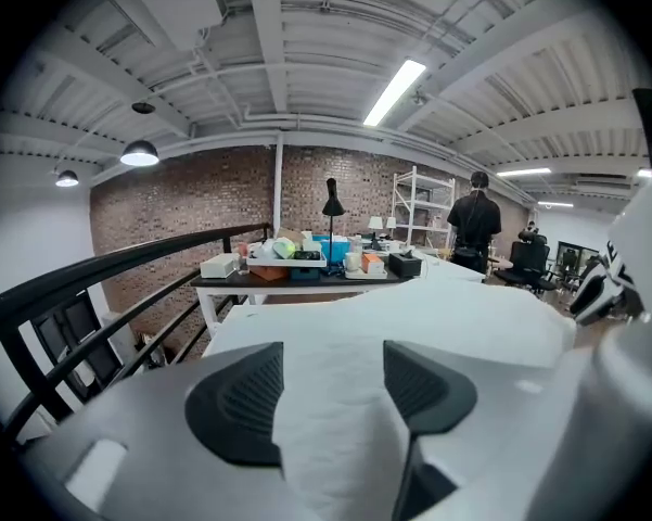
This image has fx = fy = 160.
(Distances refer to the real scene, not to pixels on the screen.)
pixel (x=221, y=159) to pixel (x=197, y=157) dist: 0.52 m
pixel (x=332, y=214) depth from viewpoint: 0.89 m
pixel (x=197, y=157) vs pixel (x=416, y=266) closest: pixel (x=416, y=266)
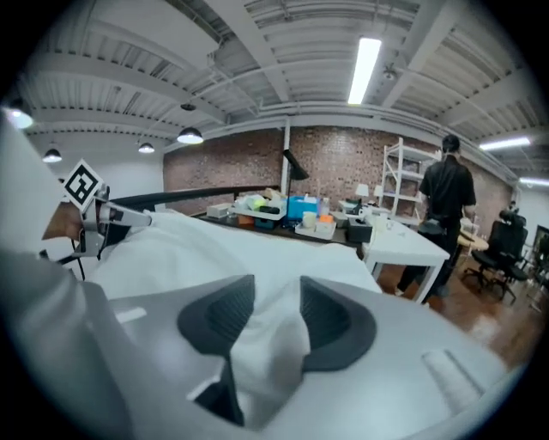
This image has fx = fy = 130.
pixel (x=312, y=129) to pixel (x=201, y=178) dist: 3.61 m
pixel (x=261, y=139) depth from viewpoint: 2.94 m
